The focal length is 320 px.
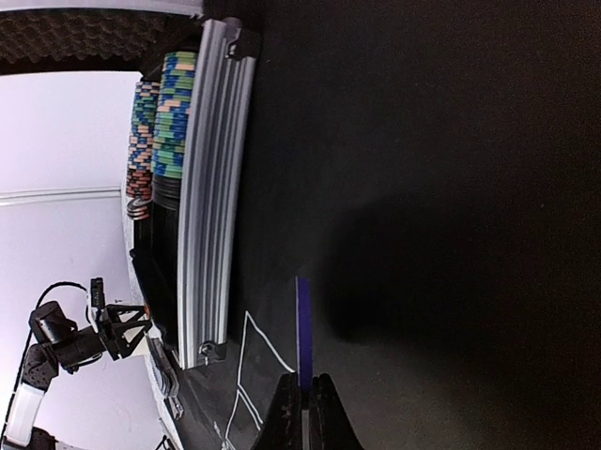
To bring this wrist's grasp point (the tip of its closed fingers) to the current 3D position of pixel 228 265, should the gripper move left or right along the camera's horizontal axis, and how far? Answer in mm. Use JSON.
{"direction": "left", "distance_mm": 44}

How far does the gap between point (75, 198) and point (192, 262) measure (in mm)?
886

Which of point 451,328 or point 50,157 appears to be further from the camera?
point 50,157

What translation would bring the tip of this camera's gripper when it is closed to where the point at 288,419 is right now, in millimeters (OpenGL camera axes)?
(-5, 5, 26)

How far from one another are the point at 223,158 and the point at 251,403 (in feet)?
0.535

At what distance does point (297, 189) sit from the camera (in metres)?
0.135

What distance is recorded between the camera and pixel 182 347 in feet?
0.578

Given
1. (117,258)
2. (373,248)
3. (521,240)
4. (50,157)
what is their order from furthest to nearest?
1. (117,258)
2. (50,157)
3. (373,248)
4. (521,240)

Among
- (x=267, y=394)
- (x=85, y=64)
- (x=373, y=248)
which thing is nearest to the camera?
(x=373, y=248)

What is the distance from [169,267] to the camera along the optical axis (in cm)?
27.2

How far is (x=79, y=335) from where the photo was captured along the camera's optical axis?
471 mm

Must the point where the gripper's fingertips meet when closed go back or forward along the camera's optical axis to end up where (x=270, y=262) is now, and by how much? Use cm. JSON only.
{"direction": "forward", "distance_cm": 6.4}

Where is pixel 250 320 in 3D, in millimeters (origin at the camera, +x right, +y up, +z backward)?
(-31, -58, -183)

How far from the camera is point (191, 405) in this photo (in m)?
0.355

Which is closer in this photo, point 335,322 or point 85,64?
point 335,322

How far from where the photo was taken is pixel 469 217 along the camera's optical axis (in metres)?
0.076

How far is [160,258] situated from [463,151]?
29.0cm

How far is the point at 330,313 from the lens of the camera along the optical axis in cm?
12.4

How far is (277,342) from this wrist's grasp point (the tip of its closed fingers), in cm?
6.8

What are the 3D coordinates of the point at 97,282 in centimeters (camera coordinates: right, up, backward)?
(-37.8, -11.0, -50.1)

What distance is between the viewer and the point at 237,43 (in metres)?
0.145

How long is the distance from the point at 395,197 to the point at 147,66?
0.837ft

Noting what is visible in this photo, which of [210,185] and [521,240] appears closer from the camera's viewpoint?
[521,240]

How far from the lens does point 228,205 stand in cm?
17.1

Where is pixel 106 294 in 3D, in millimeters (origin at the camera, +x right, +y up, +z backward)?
(-584, -215, -817)

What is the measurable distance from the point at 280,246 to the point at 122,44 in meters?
0.226

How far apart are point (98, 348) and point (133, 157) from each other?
0.429 meters
